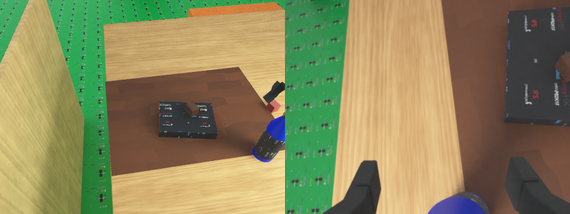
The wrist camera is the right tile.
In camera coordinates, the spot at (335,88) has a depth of 140 cm.
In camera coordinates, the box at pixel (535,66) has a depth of 30 cm.
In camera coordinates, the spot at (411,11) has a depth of 44 cm.
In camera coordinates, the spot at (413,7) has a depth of 44 cm.
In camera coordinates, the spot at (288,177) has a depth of 127 cm.
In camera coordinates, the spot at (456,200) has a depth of 18 cm.
